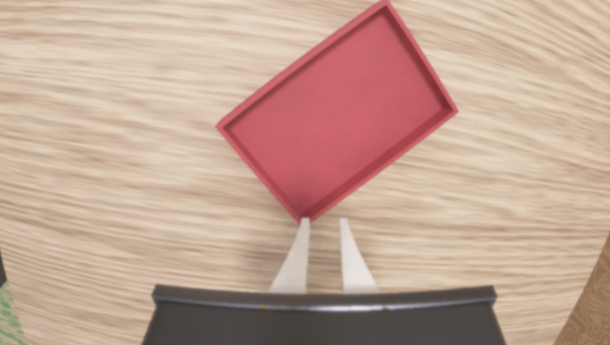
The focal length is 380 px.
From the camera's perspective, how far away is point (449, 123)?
30.5 cm

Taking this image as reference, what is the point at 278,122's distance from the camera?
0.290 m

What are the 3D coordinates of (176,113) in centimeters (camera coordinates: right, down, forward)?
(-10.3, -4.5, 28.3)

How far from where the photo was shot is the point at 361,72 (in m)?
0.281

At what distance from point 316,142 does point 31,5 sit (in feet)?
0.909

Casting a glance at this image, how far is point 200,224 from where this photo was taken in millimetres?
317

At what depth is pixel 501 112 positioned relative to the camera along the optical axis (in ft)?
1.002

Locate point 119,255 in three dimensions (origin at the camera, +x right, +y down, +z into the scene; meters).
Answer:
(-0.176, 0.080, 0.322)

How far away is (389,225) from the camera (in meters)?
0.333

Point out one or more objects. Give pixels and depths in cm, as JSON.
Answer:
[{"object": "tray", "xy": [339, 113], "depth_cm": 29.1}]

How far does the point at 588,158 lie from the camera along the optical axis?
332mm

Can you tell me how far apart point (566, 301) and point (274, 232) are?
0.409 meters

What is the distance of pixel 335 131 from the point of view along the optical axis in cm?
29.6
